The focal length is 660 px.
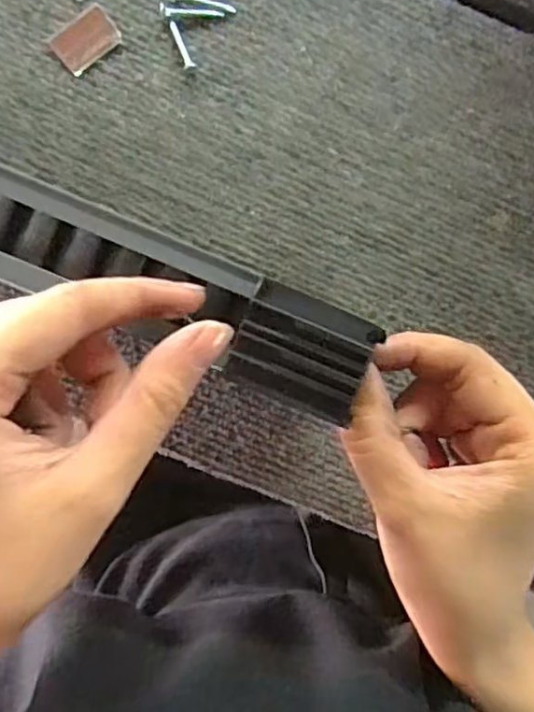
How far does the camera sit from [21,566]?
0.180m

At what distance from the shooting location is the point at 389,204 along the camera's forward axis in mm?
314

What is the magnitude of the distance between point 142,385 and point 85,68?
0.196 meters

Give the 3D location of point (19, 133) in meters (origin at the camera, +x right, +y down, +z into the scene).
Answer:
(-0.118, -0.106, 0.312)

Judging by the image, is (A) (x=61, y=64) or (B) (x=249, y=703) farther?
(A) (x=61, y=64)

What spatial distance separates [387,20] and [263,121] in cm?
7.9

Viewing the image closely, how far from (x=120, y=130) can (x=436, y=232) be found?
0.160 metres

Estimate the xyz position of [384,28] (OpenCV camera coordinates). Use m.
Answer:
(0.057, -0.160, 0.307)

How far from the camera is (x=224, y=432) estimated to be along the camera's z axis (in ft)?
1.054

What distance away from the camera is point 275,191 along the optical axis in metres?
0.313

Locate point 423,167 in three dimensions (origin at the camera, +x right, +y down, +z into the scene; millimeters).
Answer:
(76, -92, 312)

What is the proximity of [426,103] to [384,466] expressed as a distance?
0.186 meters

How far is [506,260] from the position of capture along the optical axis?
31.8 centimetres

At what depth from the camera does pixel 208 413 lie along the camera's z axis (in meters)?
0.321

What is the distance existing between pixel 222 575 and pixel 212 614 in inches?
3.23

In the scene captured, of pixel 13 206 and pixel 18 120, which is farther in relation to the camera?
pixel 18 120

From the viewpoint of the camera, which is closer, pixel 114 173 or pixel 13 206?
pixel 13 206

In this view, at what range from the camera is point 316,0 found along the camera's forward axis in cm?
30.6

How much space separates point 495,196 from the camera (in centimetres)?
31.5

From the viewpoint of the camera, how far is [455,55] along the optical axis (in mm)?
309

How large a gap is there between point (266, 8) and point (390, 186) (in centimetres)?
10.4
